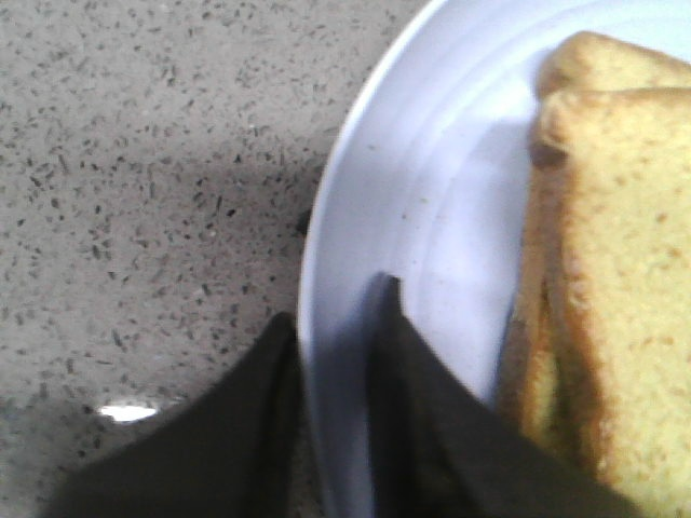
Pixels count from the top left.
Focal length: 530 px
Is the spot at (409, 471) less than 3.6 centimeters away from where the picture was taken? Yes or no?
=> no
